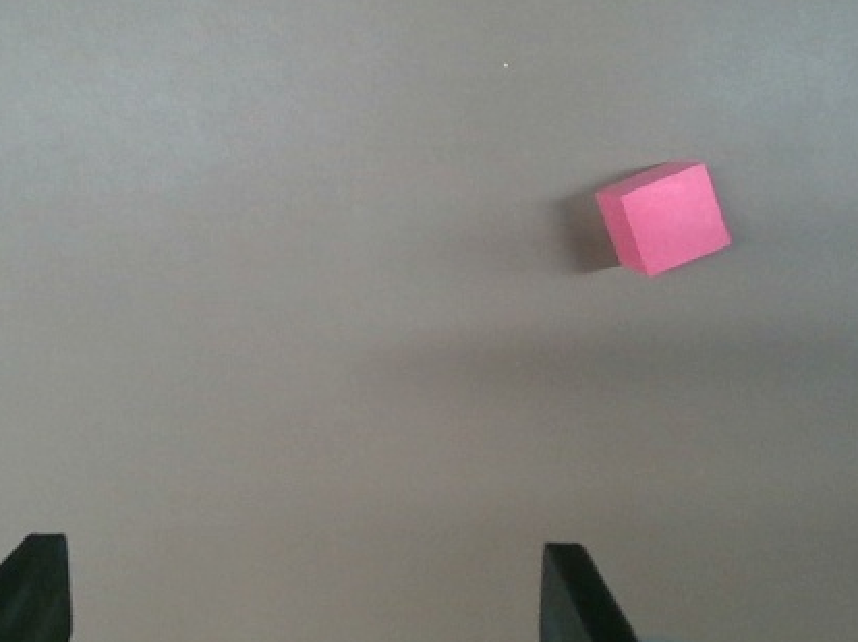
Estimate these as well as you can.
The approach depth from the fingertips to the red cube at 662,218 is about 15 in.
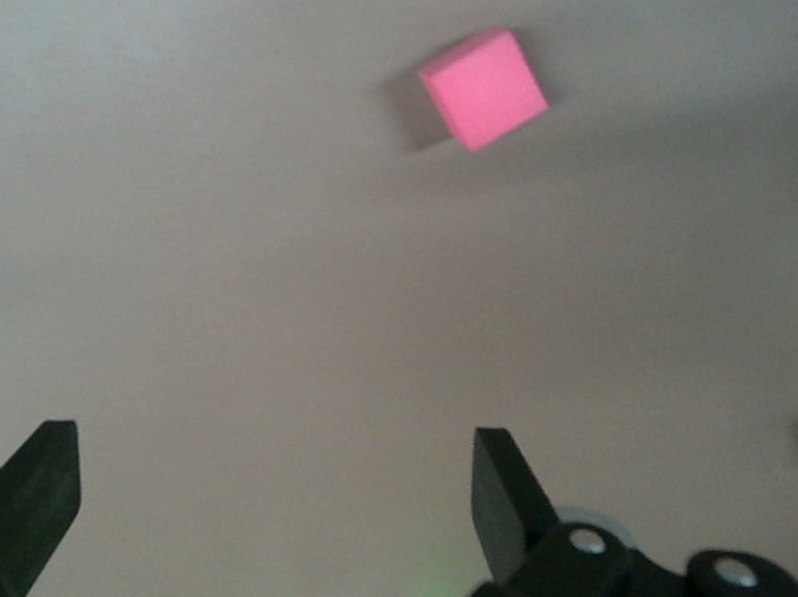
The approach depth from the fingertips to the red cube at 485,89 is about 12 in.
